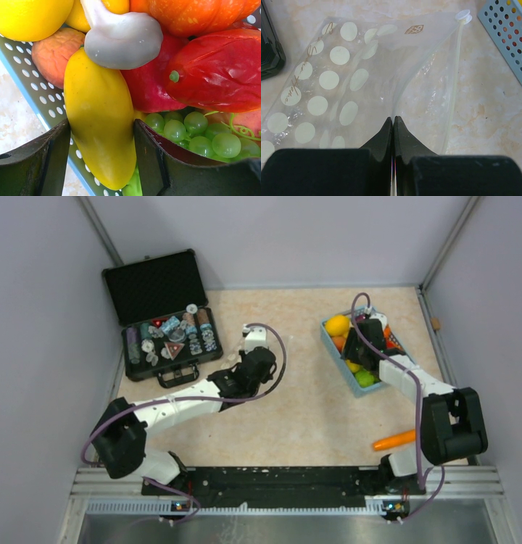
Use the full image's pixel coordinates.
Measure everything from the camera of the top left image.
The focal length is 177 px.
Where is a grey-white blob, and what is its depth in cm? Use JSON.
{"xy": [122, 41], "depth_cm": 12.6}
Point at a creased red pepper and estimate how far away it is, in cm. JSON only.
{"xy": [228, 77], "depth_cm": 9.4}
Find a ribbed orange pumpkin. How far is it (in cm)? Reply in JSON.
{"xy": [199, 14], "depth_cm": 10.6}
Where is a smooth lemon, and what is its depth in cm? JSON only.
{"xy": [26, 16], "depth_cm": 13.2}
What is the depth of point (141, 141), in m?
0.115
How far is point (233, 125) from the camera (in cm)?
14.2
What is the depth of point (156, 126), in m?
0.165
